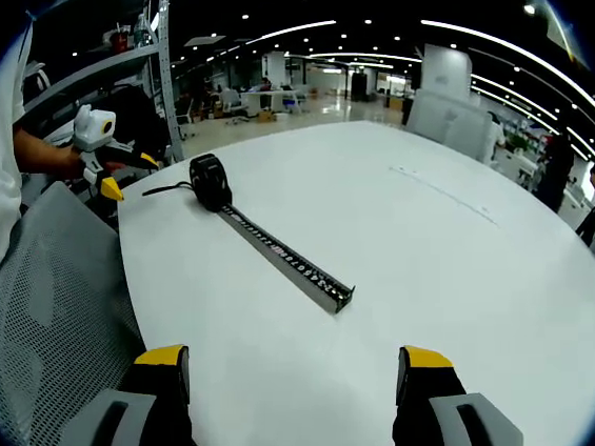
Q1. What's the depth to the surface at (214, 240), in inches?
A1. around 10.8 inches

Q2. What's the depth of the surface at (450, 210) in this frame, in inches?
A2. around 13.1 inches

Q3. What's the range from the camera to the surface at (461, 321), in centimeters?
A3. around 17.1 centimeters

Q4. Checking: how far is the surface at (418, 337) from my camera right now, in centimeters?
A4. around 16.6 centimeters

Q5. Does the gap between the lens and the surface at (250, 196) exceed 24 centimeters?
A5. yes

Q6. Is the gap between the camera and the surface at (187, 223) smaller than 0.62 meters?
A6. yes

